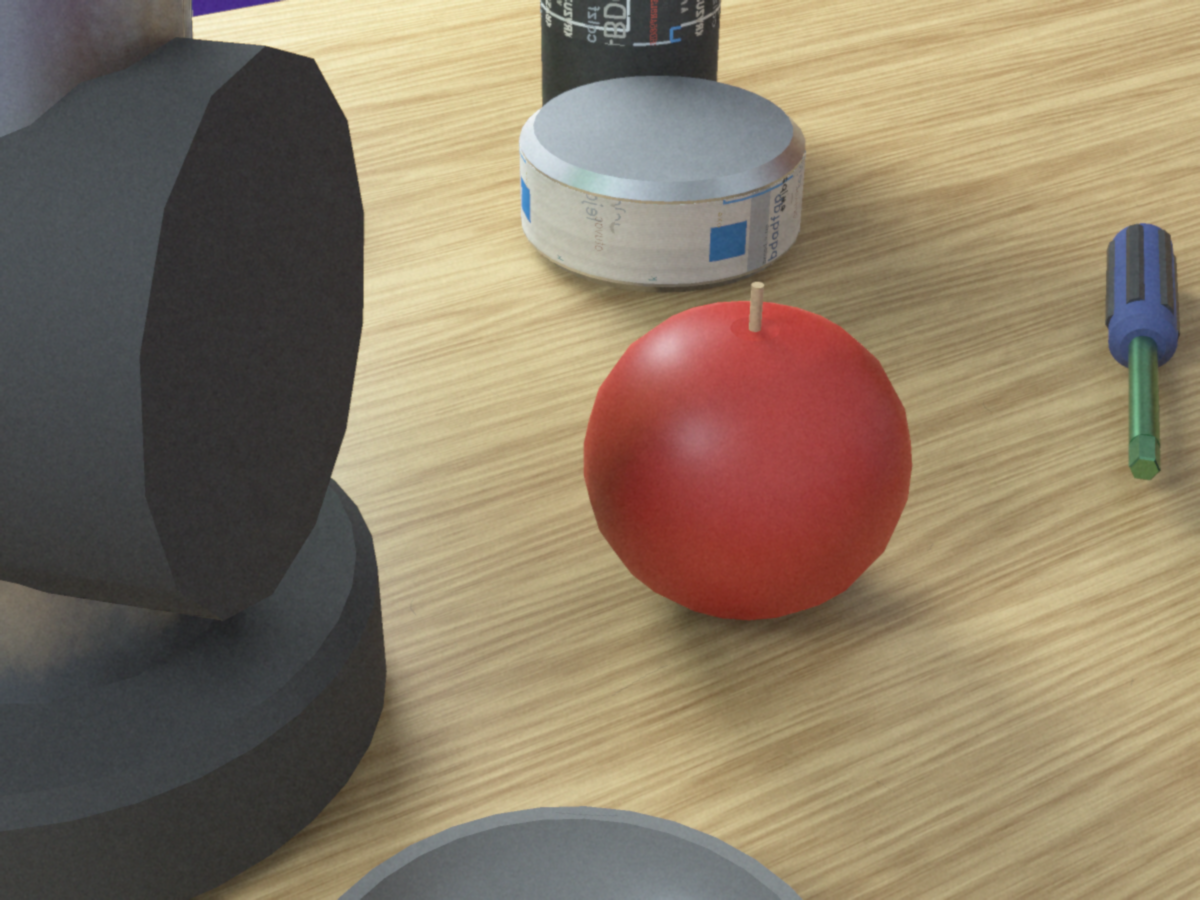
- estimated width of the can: 8.2 cm
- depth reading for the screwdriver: 45.4 cm
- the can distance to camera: 47.9 cm
